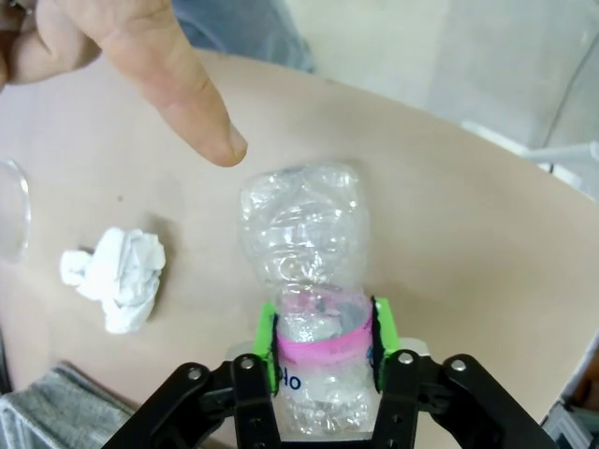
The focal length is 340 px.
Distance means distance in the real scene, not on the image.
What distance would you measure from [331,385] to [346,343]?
0.059 ft

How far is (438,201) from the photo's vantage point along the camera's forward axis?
0.154 m

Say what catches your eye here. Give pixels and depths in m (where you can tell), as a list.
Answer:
- crushed clear plastic bottle [304,247]
- crumpled white wrapper [117,273]: 0.145 m

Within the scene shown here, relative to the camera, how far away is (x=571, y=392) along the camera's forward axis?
3.135 feet

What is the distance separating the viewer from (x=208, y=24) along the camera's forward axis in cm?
43.6

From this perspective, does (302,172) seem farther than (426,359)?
Yes

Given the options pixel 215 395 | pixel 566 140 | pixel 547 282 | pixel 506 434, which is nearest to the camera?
pixel 506 434

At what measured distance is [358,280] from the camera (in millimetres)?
132

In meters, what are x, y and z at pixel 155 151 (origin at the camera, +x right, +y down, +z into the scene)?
(-0.079, -0.046, 0.177)

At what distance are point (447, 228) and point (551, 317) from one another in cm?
8.5

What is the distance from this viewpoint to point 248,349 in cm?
11.7

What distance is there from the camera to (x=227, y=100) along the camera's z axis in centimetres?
16.5

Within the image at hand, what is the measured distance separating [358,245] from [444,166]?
0.061 meters

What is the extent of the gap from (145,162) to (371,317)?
14.5 centimetres

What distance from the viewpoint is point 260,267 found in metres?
0.134

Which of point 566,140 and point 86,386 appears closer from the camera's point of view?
point 86,386

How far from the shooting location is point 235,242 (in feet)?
0.578

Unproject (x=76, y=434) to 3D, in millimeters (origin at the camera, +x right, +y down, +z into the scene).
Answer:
(-149, 135, 167)
